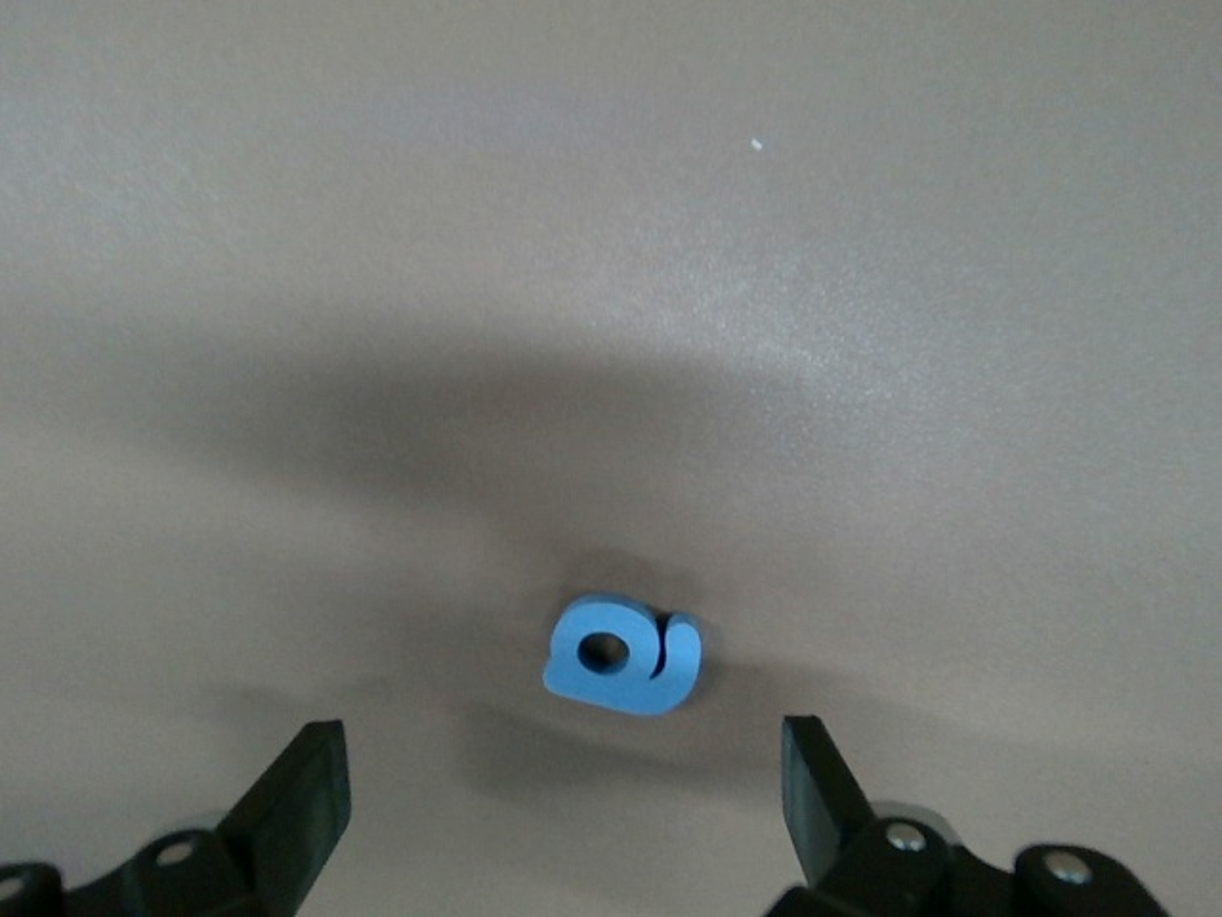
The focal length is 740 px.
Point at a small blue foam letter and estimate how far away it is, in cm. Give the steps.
Pixel: (646, 679)
Endpoints: (552, 636), (698, 674)
Apparent size = √((698 - 552)² + (674 - 636)²) = 151 px
True size ≈ 3.3 cm
Distance from the camera = focal length · true size / apparent size = 740 · 3.3 / 151 = 16.2 cm
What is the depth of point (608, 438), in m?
0.16
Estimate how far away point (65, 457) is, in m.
0.16
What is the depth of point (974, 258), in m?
0.15
